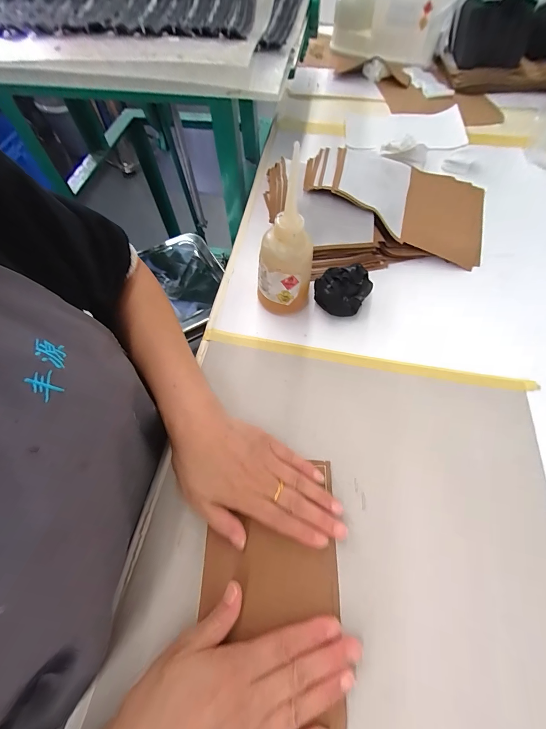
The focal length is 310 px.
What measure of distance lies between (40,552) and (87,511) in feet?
0.099

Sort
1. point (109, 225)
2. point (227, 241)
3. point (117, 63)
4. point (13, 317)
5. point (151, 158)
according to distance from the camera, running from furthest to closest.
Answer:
1. point (227, 241)
2. point (151, 158)
3. point (117, 63)
4. point (109, 225)
5. point (13, 317)

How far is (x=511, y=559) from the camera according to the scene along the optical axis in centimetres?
28.5

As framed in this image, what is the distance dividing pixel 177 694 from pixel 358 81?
39.47 inches

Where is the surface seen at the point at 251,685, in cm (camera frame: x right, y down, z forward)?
(-1.5, 22.0, 21.2)

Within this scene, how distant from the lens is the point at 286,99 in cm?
67.6

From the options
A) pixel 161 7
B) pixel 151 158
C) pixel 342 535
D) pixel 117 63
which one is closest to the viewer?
pixel 342 535

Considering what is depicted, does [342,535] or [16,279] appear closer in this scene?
[16,279]

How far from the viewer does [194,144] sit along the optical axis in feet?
3.374

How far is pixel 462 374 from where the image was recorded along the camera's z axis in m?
0.352

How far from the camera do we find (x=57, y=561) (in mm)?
161

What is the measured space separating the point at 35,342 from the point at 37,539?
0.103 metres

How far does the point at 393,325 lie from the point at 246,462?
26.2cm

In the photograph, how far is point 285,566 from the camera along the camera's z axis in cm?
26.8

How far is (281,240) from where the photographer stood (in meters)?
0.309

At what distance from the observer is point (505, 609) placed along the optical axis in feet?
0.901

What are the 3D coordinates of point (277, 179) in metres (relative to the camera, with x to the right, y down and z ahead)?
(0.007, -0.259, 0.433)

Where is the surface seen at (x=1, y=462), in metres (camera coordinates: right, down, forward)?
(-0.129, 0.047, 0.147)

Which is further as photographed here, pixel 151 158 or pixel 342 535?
pixel 151 158

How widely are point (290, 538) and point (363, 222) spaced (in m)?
0.378

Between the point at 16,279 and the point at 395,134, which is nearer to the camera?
the point at 16,279

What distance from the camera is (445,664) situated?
26.5 centimetres

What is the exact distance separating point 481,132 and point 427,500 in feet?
2.267
